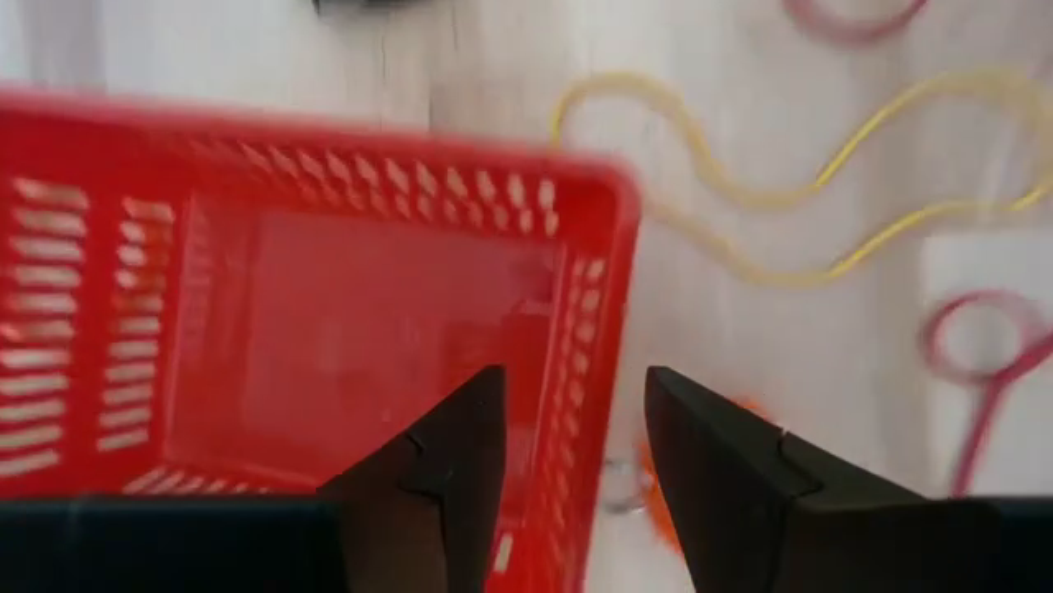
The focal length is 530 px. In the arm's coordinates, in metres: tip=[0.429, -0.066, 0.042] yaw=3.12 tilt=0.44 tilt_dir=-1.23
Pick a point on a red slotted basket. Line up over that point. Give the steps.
Red slotted basket: pixel (272, 272)
Going straight down, the gripper lands at: (580, 394)
Offset right in the image ≈ -0.100 m
Offset up in the image ≈ 0.032 m
Image right, in the arm's axes = (cos(yaw), sin(yaw)) = (cos(3.12), sin(3.12)) = (-1.000, 0.022)
Image up, in the arm's axes = (-sin(yaw), cos(yaw)) = (-0.022, -1.000)
Move = offset right * image right + offset up * image up = -0.100 * (-1.000, 0.022) + 0.032 * (-0.022, -1.000) = (0.099, -0.034) m
Target = tip + move = (0.429, -0.066) + (0.099, -0.034) = (0.528, -0.100) m
Length of the move = sqrt(0.099^2 + (-0.034)^2) = 0.105 m
Lined up to begin with (within 0.02 m)? 0.105 >= 0.02, so no
